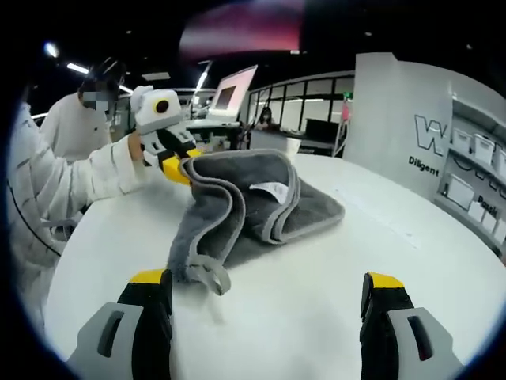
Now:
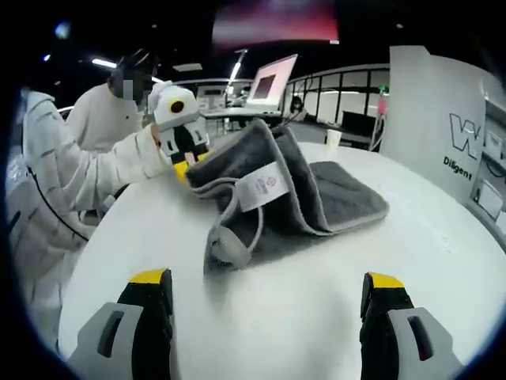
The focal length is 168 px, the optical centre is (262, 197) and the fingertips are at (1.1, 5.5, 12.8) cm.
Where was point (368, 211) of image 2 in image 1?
[322, 217]
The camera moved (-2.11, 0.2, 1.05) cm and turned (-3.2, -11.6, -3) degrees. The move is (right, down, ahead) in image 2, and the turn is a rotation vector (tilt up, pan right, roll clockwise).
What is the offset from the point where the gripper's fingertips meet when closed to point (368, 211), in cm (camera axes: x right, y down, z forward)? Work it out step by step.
In image 1: (322, 217)
Lens distortion: too large to triangulate
Depth ≈ 21.2 cm
Right of the camera ≈ 15.5 cm
Down from the camera ≈ 2.1 cm
From the fingertips = (right, down, depth) − fingertips = (15.5, 2.1, 21.2) − (1.1, 5.5, 12.8) = (14.4, -3.4, 8.4) cm
Between the fingers? no
